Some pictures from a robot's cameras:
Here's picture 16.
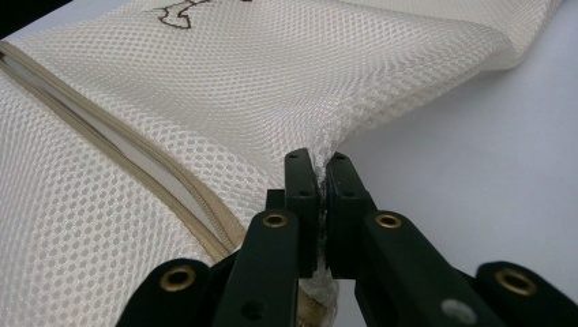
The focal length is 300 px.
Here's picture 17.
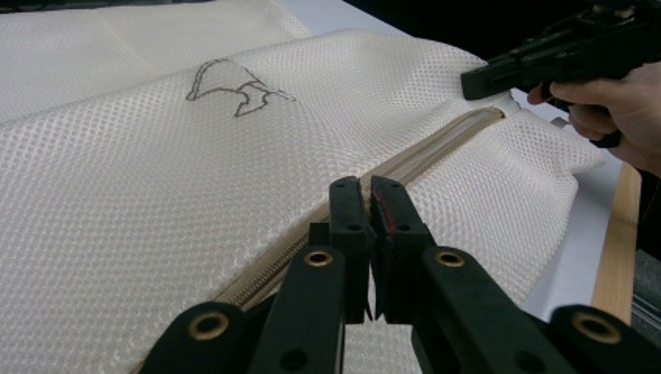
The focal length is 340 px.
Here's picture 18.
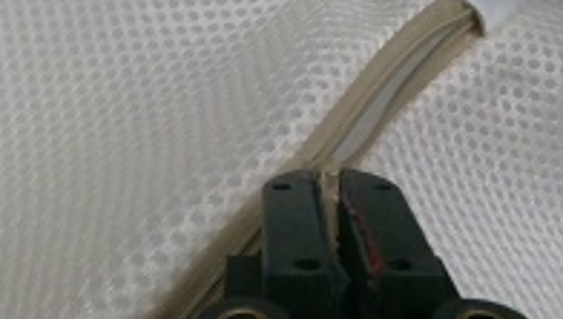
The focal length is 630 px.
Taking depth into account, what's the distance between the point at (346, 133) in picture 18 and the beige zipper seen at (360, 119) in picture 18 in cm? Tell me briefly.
Best guess: 0.7 centimetres.
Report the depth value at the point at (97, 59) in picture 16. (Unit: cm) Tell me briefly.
Looks like 20.6 centimetres.
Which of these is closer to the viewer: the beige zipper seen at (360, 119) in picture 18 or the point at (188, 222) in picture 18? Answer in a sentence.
The point at (188, 222) in picture 18 is closer to the camera.
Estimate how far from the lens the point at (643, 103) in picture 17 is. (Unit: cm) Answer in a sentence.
Its depth is about 25.1 centimetres.
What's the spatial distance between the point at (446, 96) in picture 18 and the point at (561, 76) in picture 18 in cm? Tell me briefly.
Just about 3.5 centimetres.
